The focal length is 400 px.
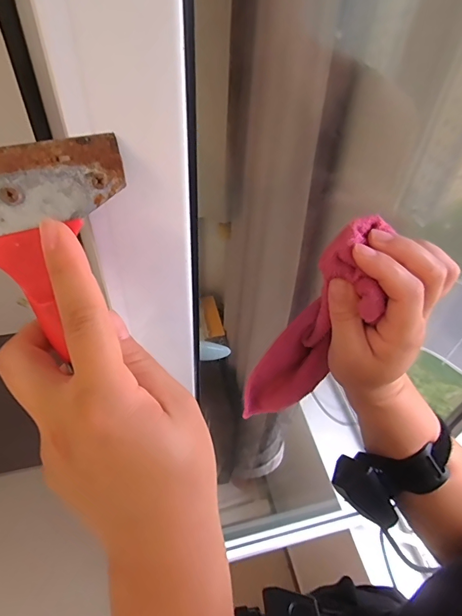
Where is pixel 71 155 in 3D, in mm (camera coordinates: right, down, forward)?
(-68, -64, 169)

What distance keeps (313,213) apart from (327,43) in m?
0.320

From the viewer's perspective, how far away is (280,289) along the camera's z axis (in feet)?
3.417

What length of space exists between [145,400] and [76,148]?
11.0 cm

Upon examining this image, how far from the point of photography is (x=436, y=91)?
814mm

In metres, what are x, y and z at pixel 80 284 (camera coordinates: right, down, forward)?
(-0.062, -0.010, 0.165)

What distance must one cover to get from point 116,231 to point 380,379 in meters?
0.203

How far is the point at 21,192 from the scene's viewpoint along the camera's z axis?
169 millimetres

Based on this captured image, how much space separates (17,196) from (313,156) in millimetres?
712

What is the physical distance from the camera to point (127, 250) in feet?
0.716

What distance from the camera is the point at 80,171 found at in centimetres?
17.0

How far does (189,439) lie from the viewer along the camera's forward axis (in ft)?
0.568

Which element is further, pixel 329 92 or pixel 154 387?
pixel 329 92

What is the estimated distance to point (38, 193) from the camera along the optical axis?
0.170 m

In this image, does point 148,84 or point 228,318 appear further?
point 228,318

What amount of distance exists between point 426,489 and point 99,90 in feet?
1.189

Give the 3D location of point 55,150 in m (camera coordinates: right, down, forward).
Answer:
(-0.073, -0.066, 0.167)

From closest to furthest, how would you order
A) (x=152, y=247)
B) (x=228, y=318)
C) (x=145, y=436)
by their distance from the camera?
1. (x=145, y=436)
2. (x=152, y=247)
3. (x=228, y=318)

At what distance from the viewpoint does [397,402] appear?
1.036 feet

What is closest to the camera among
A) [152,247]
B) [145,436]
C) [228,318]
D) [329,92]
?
[145,436]

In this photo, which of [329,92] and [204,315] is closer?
[329,92]

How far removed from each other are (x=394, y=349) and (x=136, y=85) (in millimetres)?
216

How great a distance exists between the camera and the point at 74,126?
0.164 metres
